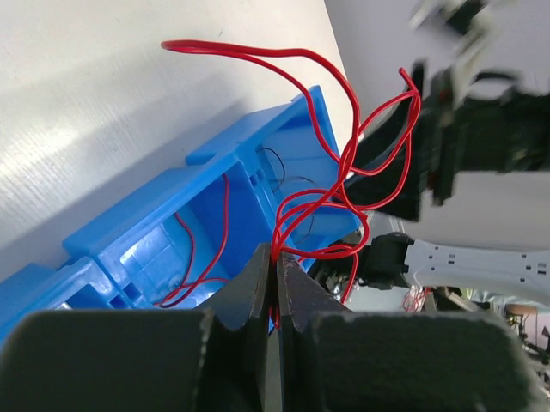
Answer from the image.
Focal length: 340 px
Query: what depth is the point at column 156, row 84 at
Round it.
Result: 35 cm
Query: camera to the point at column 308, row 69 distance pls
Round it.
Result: 57 cm
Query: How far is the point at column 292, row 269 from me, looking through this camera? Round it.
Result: 11 cm
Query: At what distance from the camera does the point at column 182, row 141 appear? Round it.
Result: 38 cm
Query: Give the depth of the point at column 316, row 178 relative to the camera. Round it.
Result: 46 cm
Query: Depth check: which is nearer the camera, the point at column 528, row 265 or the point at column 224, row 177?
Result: the point at column 224, row 177
